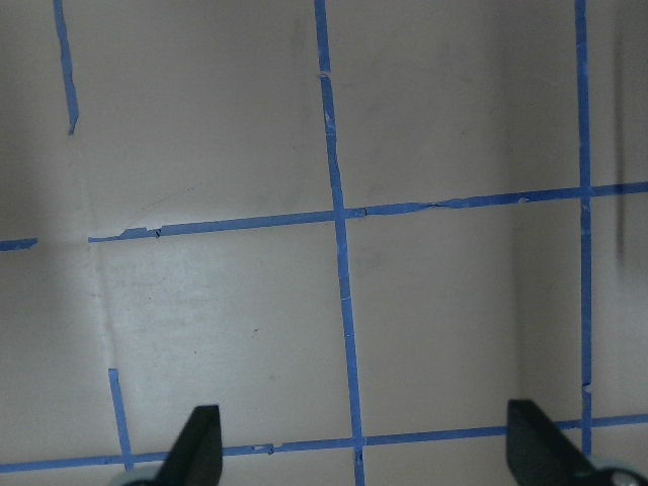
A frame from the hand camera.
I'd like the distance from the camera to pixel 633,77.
Approx. 432mm

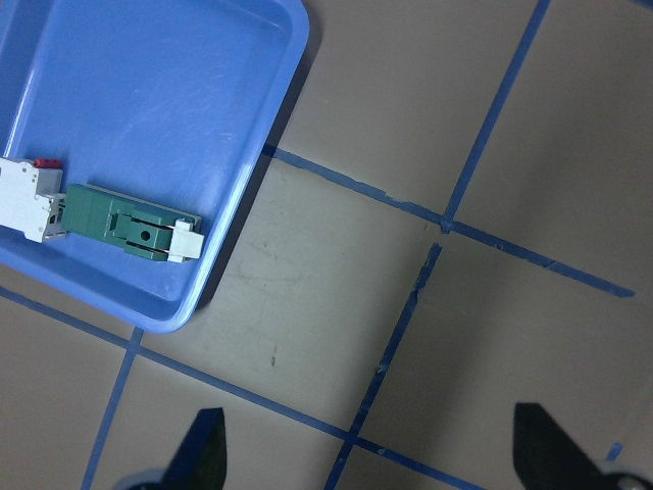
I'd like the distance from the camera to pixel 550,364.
Approx. 450mm

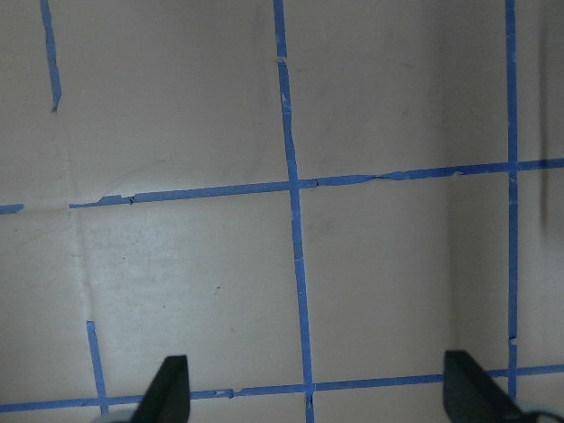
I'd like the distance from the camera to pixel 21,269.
Approx. 475mm

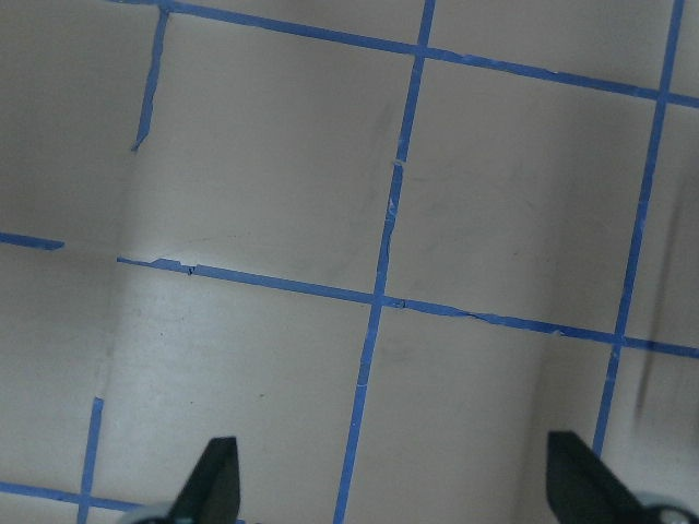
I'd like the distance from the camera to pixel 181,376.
Approx. 483mm

